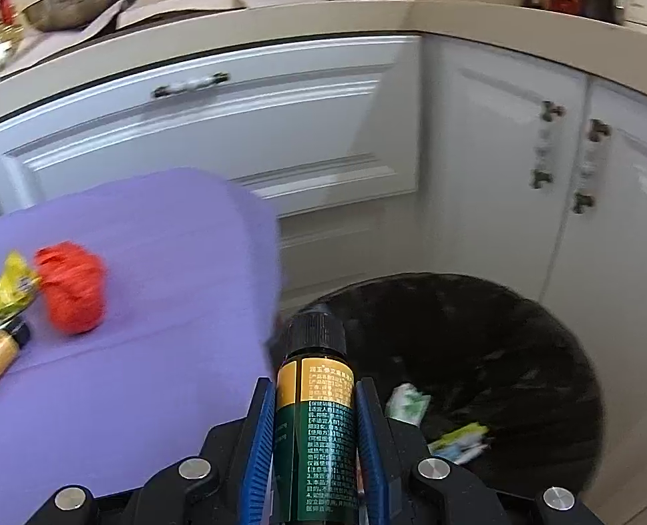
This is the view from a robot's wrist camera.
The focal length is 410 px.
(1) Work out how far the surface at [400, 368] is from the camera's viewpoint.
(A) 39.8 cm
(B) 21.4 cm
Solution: A
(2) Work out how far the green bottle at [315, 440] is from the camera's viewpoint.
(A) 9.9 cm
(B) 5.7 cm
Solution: A
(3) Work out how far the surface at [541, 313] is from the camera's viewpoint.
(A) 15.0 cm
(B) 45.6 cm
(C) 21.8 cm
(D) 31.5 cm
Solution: D
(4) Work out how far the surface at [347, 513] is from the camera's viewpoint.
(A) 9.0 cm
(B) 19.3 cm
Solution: A
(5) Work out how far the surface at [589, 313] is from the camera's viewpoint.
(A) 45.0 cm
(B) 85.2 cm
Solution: A
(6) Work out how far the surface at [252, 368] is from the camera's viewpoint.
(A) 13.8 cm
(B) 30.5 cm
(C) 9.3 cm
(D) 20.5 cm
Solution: D
